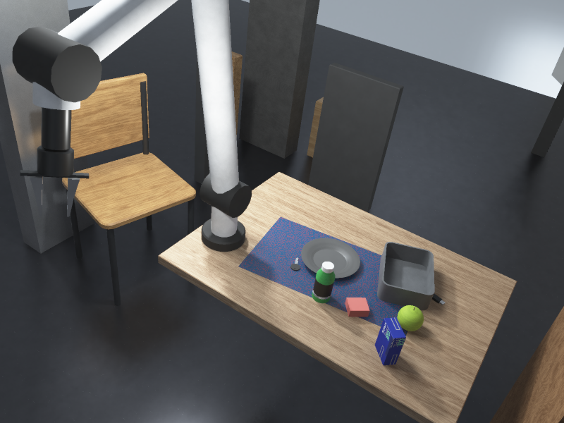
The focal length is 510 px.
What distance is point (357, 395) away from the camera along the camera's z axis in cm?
204.3

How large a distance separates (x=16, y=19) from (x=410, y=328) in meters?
1.75

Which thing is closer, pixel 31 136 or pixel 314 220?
pixel 314 220

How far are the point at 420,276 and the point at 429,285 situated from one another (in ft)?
0.24

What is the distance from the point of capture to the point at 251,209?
165.3cm

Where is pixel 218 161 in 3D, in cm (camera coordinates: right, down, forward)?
(-16.1, -12.7, 129.9)

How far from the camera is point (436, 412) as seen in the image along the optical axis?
3.708 ft

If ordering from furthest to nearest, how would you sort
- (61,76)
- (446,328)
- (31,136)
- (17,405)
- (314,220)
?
(31,136) → (17,405) → (314,220) → (446,328) → (61,76)

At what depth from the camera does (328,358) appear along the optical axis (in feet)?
3.99

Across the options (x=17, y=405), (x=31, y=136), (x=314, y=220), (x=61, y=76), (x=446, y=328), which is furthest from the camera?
(x=31, y=136)

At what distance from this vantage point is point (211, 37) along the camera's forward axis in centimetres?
107.0

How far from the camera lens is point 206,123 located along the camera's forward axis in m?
1.24

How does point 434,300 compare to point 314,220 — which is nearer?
point 434,300

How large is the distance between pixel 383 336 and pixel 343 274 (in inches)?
10.29

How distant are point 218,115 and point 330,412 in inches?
51.19

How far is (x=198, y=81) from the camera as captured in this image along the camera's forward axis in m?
2.74

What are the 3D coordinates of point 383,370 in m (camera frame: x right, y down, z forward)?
(0.238, 0.372, 1.205)

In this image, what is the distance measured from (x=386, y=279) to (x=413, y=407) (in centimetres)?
39.9

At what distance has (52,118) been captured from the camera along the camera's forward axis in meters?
0.88

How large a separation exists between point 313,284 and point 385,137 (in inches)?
61.35

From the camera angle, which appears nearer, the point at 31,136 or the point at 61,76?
the point at 61,76

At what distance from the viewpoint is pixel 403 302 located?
4.511ft

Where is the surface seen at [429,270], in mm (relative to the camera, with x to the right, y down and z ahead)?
(419, 167, 1460)
